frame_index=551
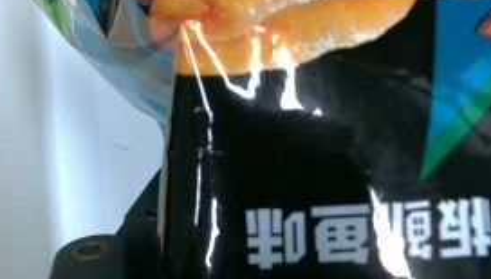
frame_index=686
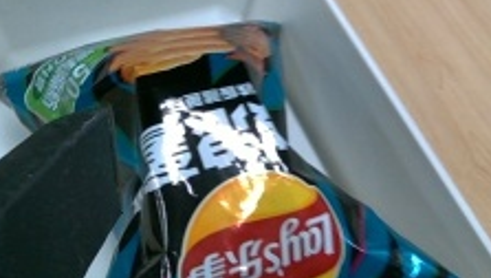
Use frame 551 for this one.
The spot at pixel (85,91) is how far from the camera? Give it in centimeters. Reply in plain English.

Approximately 17 centimetres.

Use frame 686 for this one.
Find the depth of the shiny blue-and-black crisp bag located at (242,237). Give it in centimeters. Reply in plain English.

Around 16 centimetres.

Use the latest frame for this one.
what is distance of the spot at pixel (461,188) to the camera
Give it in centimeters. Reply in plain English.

Close to 31 centimetres.

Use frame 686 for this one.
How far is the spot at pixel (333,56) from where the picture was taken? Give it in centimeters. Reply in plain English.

The depth is 26 centimetres.

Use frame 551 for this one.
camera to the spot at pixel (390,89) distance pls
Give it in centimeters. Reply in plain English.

Depth: 6 centimetres.

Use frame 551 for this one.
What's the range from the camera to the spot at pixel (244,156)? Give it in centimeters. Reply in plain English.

6 centimetres, roughly.

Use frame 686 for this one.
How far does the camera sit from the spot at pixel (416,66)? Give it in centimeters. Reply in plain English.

35 centimetres, roughly.

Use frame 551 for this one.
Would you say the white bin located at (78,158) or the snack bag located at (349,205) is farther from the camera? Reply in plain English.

It would be the white bin.

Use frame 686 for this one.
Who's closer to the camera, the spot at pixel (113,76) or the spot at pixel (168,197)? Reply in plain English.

It's the spot at pixel (168,197).

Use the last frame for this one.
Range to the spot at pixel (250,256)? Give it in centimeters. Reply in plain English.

16 centimetres from the camera.

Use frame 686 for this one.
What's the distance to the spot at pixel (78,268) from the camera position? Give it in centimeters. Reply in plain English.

About 8 centimetres.

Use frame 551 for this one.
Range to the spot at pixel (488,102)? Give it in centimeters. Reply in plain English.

6 centimetres, roughly.

